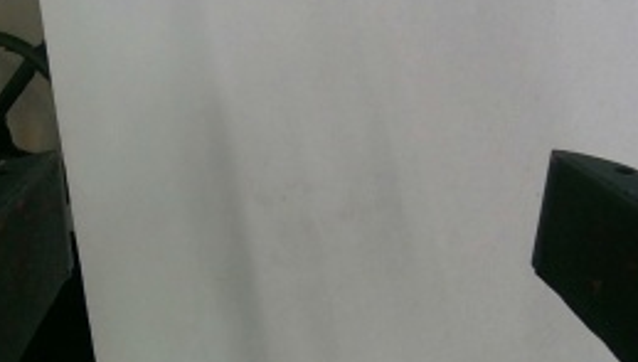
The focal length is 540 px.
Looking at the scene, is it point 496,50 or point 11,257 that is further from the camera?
point 496,50

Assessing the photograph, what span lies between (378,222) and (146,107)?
0.081 m

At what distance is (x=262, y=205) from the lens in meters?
0.167

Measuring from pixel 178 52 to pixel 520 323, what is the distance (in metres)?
0.133

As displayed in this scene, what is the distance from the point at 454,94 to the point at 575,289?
3.30 inches

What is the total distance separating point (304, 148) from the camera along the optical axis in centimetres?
16.7

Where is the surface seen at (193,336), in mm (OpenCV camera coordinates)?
(-39, 48, 167)

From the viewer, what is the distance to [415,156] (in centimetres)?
16.8

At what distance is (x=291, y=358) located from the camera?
0.168 meters

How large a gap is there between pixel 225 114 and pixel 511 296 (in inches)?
4.02

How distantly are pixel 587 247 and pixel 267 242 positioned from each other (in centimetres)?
9.5

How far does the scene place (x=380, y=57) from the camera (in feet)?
0.547

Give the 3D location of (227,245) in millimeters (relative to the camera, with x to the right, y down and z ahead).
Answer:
(-29, 20, 166)

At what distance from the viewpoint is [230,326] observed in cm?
16.7

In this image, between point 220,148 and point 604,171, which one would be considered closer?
point 604,171

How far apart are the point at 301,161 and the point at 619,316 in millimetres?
97

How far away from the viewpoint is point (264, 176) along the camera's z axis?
166 millimetres

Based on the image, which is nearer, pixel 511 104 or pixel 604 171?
pixel 604 171

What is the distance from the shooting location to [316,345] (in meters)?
0.168

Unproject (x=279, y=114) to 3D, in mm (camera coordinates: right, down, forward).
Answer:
(-13, -21, 166)

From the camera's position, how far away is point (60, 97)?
16.3 cm
